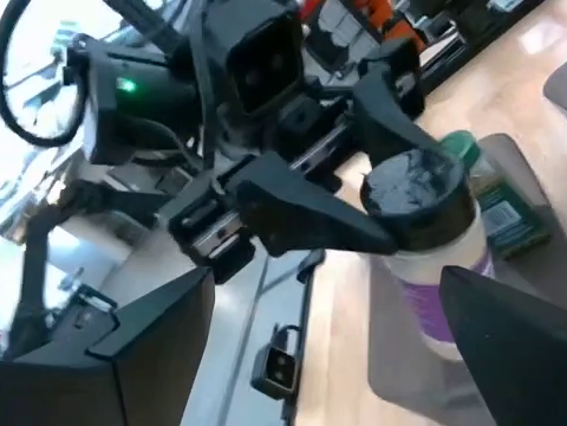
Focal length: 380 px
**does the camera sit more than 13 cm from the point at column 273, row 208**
Yes.

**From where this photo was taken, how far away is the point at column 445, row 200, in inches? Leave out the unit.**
5.7

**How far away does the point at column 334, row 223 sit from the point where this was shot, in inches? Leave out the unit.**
6.7

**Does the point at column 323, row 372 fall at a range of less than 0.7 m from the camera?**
Yes.

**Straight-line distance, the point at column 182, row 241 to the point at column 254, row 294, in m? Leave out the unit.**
2.708

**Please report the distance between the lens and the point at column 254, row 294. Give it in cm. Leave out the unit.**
283.3

